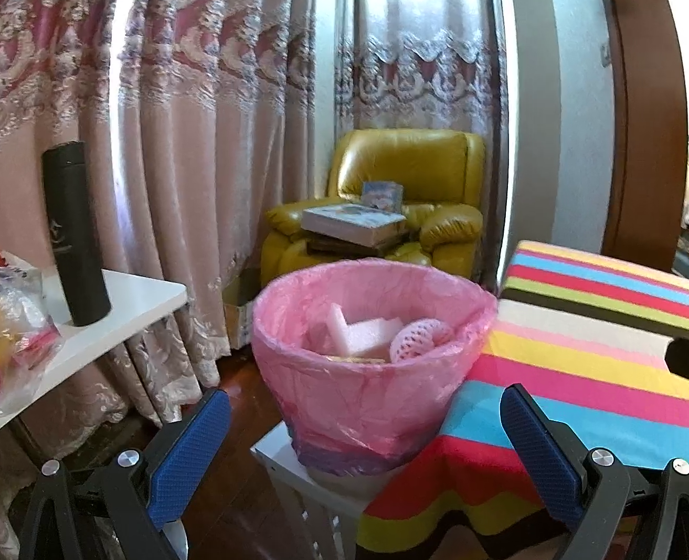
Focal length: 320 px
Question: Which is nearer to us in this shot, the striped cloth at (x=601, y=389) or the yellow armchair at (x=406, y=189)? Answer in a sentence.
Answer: Comparing the striped cloth at (x=601, y=389) and the yellow armchair at (x=406, y=189), the smaller distance from the camera belongs to the striped cloth.

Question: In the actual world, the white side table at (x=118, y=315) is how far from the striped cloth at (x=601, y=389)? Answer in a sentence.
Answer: The Euclidean distance from the white side table at (x=118, y=315) to the striped cloth at (x=601, y=389) measures 54.5 cm.

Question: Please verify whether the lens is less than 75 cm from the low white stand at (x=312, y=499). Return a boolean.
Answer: True

